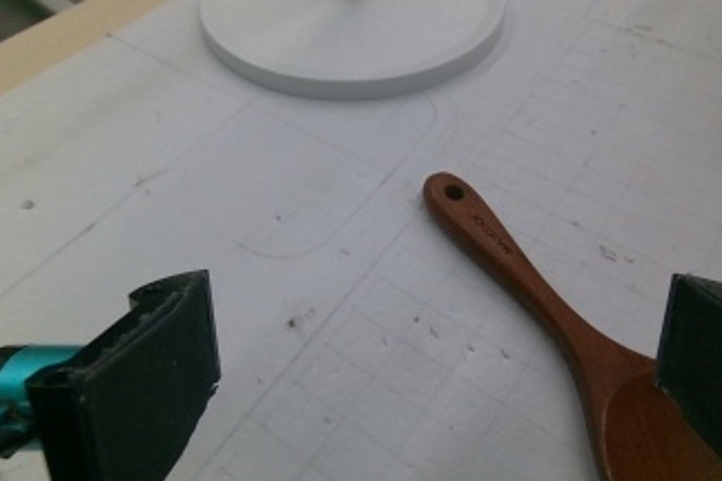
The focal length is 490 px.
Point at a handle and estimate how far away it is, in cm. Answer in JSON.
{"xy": [605, 364], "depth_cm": 17.8}
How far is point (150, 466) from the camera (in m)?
0.068
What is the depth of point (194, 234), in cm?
22.7
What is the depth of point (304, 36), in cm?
30.0
